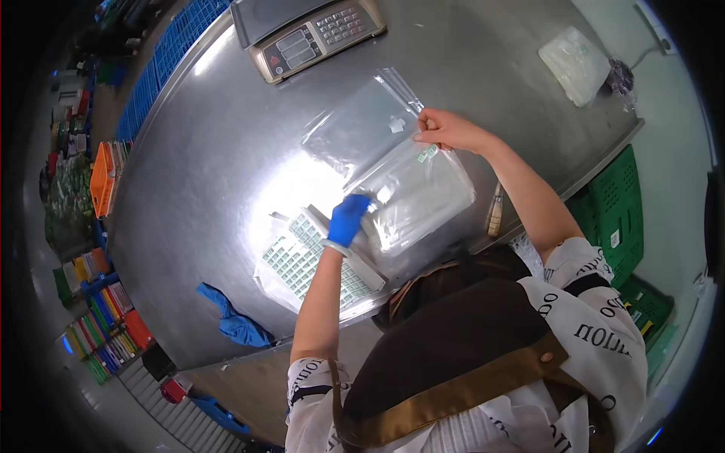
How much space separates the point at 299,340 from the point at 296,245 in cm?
24.3

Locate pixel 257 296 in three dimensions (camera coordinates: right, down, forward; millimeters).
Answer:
(-320, 204, 594)

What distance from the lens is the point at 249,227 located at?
1.788 feet

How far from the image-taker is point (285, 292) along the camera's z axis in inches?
22.61

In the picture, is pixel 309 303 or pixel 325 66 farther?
pixel 325 66

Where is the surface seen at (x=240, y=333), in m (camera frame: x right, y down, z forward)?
(-0.405, 0.340, 0.599)

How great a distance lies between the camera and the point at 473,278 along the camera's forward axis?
1.145 feet

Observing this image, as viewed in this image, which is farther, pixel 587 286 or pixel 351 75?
pixel 351 75

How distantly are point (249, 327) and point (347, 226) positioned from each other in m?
0.483

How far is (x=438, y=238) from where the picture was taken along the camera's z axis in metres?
0.507

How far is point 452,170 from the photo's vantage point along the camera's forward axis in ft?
1.486

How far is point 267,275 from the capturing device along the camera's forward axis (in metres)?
0.565

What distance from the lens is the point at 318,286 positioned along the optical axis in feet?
1.293

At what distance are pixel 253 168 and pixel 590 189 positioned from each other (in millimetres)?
873

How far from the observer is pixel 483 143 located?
312 millimetres

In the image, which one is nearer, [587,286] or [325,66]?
[587,286]

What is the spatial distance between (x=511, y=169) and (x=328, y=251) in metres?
0.338

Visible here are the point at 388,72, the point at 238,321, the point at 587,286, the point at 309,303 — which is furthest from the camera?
the point at 238,321

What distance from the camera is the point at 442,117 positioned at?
0.334 metres

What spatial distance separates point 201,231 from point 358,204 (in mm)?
498

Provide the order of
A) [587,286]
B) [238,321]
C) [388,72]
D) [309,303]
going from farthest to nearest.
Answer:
[238,321] → [388,72] → [309,303] → [587,286]

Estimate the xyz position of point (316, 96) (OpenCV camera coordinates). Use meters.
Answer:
(-0.117, -0.293, 0.459)

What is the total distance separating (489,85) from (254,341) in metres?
0.946
